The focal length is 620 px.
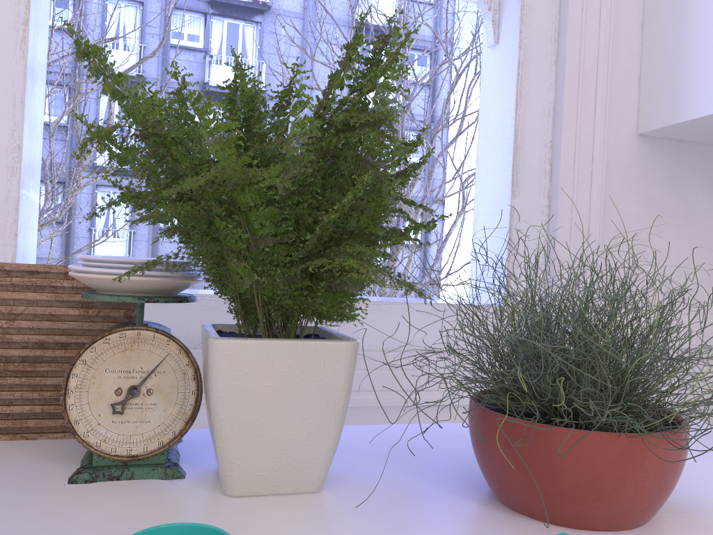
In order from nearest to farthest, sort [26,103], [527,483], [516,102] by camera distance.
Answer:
[527,483], [26,103], [516,102]

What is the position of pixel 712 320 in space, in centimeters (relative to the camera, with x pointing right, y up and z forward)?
(90, -13, 156)

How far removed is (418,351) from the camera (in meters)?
1.37

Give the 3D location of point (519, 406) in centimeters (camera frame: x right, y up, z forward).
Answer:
(18, -15, 67)

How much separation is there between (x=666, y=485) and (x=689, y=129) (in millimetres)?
1069

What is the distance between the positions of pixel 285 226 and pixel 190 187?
0.11m

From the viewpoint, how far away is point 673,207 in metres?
1.53

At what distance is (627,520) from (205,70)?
4.38 m

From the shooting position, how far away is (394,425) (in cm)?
101

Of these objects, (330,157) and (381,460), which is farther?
(381,460)

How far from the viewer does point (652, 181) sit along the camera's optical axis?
4.96 feet

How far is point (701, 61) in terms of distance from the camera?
1323 millimetres

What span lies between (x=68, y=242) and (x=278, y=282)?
13.1 feet

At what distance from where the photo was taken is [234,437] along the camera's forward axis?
0.64m

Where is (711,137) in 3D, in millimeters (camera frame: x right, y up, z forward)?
(857, 314, 1491)

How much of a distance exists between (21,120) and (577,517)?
1.11 m

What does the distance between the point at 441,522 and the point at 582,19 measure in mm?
1253

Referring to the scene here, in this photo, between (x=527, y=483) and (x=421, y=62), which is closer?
(x=527, y=483)

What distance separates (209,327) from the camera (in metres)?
0.73

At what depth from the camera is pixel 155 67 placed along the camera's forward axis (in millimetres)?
4335

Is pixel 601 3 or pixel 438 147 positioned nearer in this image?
pixel 601 3

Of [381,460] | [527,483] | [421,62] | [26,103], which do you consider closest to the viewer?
[527,483]

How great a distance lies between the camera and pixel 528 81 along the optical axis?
4.75 ft
